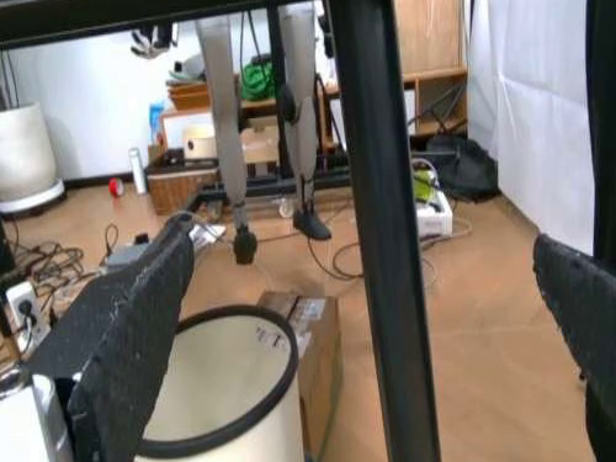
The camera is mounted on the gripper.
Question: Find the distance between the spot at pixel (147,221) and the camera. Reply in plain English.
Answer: The spot at pixel (147,221) appears at a camera distance of 225 cm.

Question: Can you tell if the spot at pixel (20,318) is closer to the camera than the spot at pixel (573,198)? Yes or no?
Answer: No.

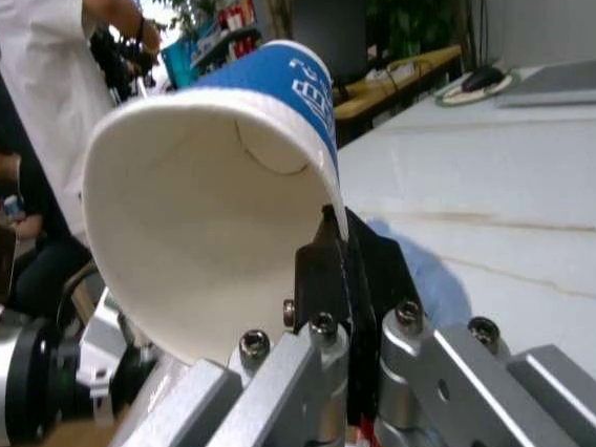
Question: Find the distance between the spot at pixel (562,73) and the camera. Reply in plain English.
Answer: The spot at pixel (562,73) appears at a camera distance of 72 cm.

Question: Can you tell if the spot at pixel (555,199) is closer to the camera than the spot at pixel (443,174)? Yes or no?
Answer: Yes.

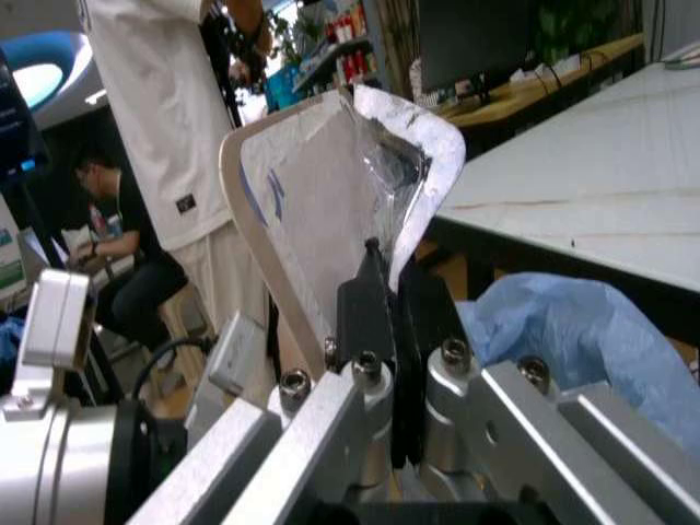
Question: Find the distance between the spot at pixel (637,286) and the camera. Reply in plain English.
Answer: The spot at pixel (637,286) appears at a camera distance of 26 cm.

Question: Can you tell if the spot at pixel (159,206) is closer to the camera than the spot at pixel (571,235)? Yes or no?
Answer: No.

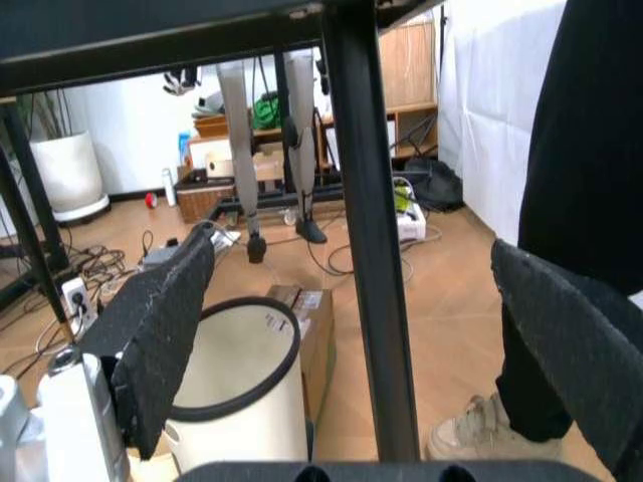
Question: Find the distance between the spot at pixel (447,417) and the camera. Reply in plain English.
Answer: The spot at pixel (447,417) appears at a camera distance of 87 cm.

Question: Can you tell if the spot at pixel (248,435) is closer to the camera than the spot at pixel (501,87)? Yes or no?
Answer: Yes.

